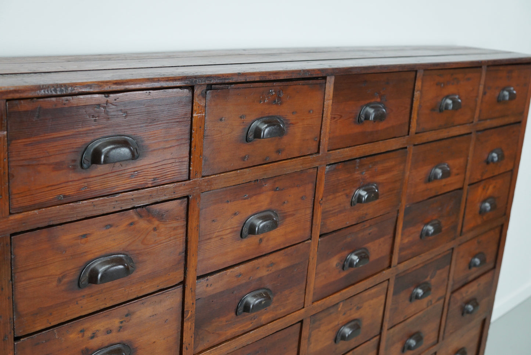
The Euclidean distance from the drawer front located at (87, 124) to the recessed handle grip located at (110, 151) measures 4.9 centimetres.
